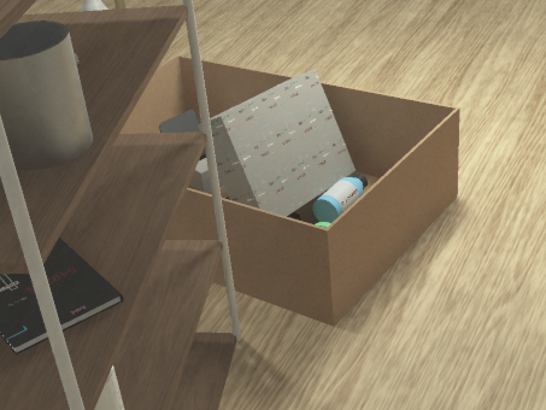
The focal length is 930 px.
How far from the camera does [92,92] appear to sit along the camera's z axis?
0.915m

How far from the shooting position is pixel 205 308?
1435mm

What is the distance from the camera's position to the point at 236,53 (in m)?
2.274

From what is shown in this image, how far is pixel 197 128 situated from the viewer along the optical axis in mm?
1627

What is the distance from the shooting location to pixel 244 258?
4.640 ft

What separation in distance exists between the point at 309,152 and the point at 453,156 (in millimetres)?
238

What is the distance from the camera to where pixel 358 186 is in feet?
5.294

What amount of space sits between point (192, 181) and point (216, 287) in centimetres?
32.0

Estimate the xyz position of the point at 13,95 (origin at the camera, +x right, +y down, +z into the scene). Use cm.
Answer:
(-21.3, -9.0, 75.3)

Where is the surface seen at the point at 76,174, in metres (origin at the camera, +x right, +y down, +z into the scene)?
(-0.166, -0.026, 0.776)

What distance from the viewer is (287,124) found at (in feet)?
5.145

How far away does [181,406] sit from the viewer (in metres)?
1.239

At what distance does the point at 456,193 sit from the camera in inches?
64.12

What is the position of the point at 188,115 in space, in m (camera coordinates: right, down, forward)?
(-0.151, -0.161, 1.665)
